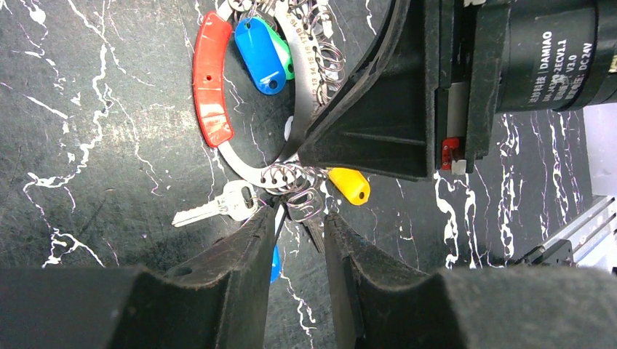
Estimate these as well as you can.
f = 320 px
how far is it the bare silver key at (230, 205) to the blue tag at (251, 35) ~106 millimeters
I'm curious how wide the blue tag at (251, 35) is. ~21 millimeters
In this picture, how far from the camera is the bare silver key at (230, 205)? ~197 millimeters
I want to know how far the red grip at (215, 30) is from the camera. ~190 millimeters
